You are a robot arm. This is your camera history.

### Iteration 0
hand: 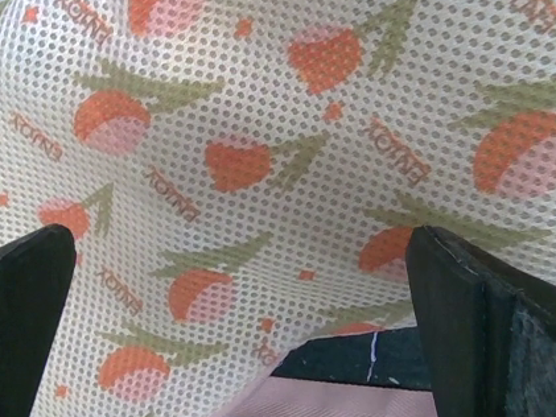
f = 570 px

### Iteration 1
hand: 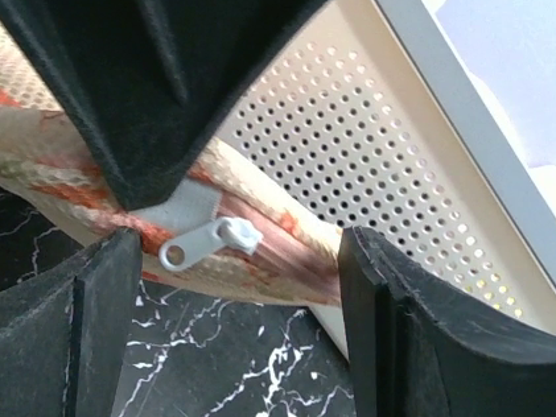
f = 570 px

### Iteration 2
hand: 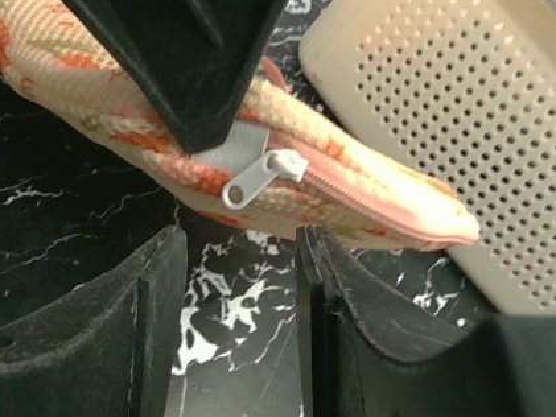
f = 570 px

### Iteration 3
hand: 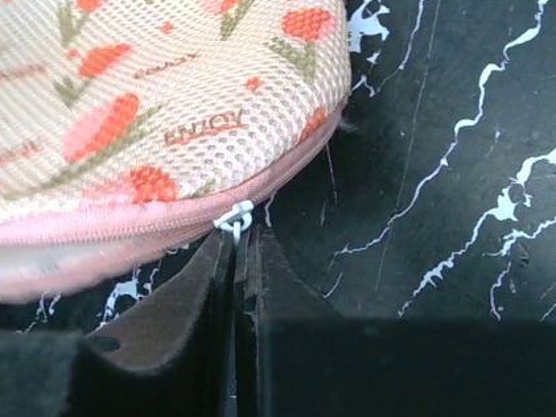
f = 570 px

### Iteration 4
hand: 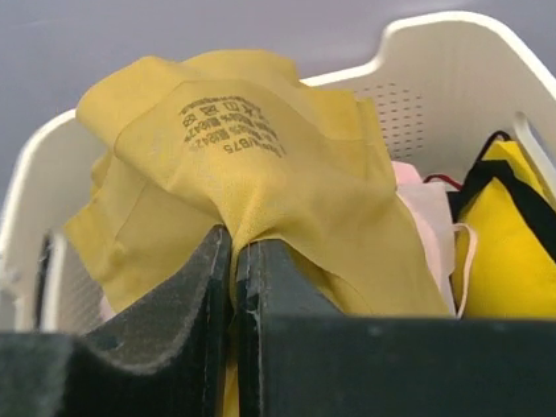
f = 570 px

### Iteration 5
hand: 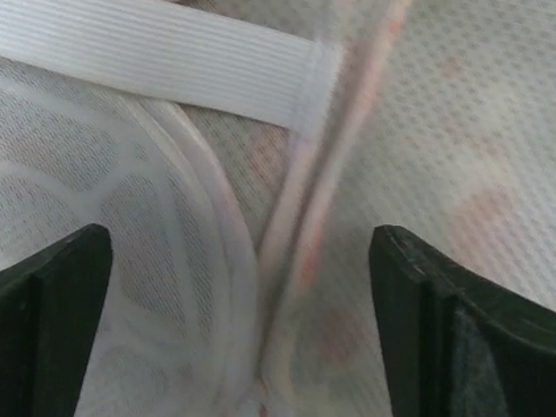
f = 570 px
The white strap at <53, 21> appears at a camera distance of 5.5 in.
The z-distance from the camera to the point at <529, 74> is 6.1 in.
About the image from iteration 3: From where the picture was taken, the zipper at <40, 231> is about 5.7 in away.
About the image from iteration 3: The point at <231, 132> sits 5.7 in from the camera.
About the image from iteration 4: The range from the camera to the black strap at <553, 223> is 14.2 in.
